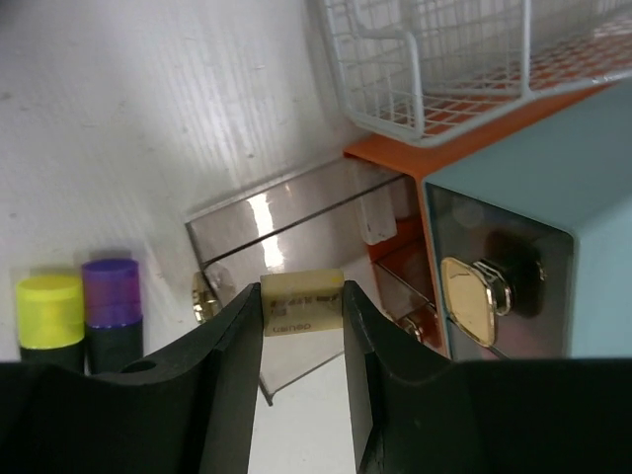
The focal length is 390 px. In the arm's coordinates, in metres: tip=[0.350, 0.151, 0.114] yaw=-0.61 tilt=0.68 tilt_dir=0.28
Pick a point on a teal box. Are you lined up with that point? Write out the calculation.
Teal box: at (553, 168)
Going straight down, the gripper lands at: (304, 290)
Error right in the image: about 0.088 m
Error up in the image: about 0.044 m
Image right, in the arm's axes = (cos(yaw), sin(yaw)) = (cos(-0.61), sin(-0.61)) = (0.820, -0.573)
Image up, in the arm's axes = (-sin(yaw), cos(yaw)) = (0.573, 0.820)
Move = error right * image right + error up * image up = 0.088 * (0.820, -0.573) + 0.044 * (0.573, 0.820) = (0.097, -0.014) m
New position = tip + move = (0.350, 0.151) + (0.097, -0.014) = (0.447, 0.137) m
Length of the move = sqrt(0.097^2 + (-0.014)^2) = 0.098 m
Lined up (within 0.02 m)? 0.098 >= 0.02, so no
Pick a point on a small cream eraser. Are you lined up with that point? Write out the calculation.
Small cream eraser: at (303, 303)
Going straight down, the gripper lands at: (304, 290)
Error right in the image: about -0.004 m
Error up in the image: about 0.001 m
Image right, in the arm's axes = (cos(yaw), sin(yaw)) = (cos(-0.61), sin(-0.61)) = (0.820, -0.573)
Image up, in the arm's axes = (-sin(yaw), cos(yaw)) = (0.573, 0.820)
Move = error right * image right + error up * image up = -0.004 * (0.820, -0.573) + 0.001 * (0.573, 0.820) = (-0.003, 0.003) m
New position = tip + move = (0.350, 0.151) + (-0.003, 0.003) = (0.347, 0.154) m
Length of the move = sqrt((-0.003)^2 + 0.003^2) = 0.004 m
Lined up (within 0.02 m)? 0.004 < 0.02, so yes
